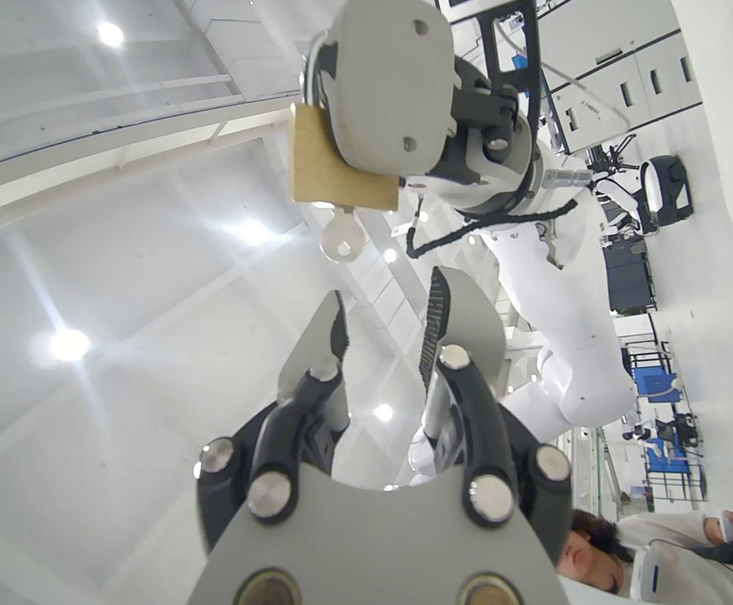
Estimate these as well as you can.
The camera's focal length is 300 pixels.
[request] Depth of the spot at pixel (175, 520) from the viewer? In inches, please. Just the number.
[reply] 90.4
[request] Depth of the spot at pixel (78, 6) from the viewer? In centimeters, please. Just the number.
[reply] 215.2
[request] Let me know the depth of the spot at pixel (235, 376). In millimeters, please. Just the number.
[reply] 2778
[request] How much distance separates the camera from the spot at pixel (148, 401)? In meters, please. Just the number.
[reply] 2.292
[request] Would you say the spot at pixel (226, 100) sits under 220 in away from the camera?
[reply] Yes
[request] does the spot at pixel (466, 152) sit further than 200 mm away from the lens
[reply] No
